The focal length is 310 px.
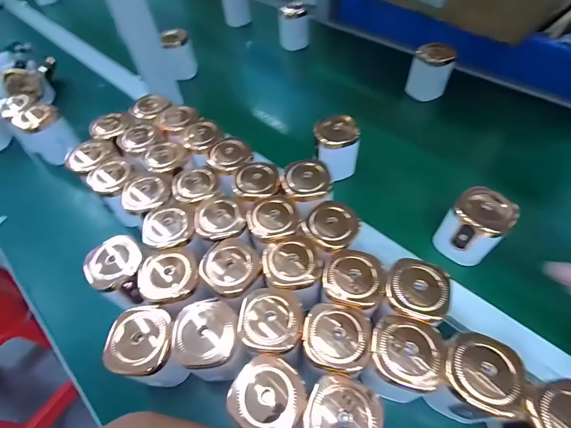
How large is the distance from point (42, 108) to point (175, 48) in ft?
0.814

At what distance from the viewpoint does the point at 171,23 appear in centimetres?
114.3

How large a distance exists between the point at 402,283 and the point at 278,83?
0.687 m

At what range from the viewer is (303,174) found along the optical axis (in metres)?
0.356

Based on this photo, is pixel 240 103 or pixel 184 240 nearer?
pixel 184 240

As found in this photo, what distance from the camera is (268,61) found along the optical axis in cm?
78.3

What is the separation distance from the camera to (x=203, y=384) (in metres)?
0.316

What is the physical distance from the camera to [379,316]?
0.275 m

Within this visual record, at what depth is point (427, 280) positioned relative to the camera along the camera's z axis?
27.7cm

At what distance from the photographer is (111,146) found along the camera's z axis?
0.427 metres

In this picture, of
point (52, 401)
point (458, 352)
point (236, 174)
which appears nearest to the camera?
point (458, 352)

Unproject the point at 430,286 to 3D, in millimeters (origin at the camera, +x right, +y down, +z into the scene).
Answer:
(127, 63, 275)

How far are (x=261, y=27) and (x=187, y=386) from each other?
2.548ft

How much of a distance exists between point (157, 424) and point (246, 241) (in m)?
0.172

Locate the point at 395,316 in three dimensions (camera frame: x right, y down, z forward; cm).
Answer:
(9.4, 8.8, 27.0)

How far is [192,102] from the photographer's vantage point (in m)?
0.706

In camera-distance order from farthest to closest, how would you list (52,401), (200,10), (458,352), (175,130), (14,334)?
(200,10)
(52,401)
(14,334)
(175,130)
(458,352)

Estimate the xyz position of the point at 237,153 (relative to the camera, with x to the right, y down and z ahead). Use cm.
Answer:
(-6.1, -7.7, 40.0)

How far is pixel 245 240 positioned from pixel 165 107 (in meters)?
0.265

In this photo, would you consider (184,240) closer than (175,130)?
Yes

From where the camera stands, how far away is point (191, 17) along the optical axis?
1192 millimetres
